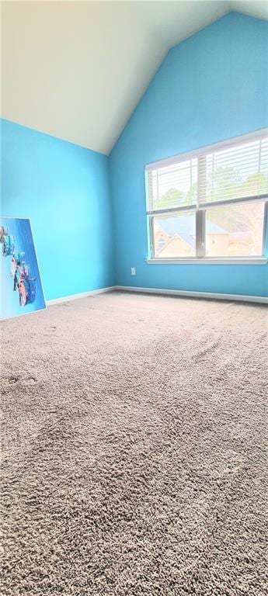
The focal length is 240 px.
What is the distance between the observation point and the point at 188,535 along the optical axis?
0.63 metres

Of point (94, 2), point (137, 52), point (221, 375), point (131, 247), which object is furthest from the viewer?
point (131, 247)

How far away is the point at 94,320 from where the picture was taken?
246 centimetres

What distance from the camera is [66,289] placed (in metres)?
3.45

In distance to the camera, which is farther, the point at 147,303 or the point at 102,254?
the point at 102,254

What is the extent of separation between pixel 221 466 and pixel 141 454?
10.8 inches

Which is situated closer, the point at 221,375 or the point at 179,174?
the point at 221,375

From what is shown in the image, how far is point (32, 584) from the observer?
544 mm

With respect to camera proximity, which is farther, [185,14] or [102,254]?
[102,254]

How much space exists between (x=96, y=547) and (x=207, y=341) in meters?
1.37

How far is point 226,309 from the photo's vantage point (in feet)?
8.54

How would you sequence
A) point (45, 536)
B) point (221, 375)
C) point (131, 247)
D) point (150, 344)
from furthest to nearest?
point (131, 247)
point (150, 344)
point (221, 375)
point (45, 536)

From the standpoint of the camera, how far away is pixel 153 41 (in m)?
2.79

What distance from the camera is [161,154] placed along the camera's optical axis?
324 cm

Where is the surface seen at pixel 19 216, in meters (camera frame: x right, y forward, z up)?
(-1.33, 2.83, 0.95)

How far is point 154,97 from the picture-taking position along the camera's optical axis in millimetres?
3201

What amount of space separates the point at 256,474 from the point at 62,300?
3018 millimetres

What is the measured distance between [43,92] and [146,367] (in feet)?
9.86

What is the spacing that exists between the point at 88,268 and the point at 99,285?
357mm

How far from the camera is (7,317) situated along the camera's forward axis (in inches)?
104

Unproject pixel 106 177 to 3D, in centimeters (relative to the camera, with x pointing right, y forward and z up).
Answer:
(-44, 390, 194)

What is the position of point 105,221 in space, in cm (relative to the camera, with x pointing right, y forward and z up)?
(-47, 395, 125)

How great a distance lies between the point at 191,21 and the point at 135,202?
1.96 meters
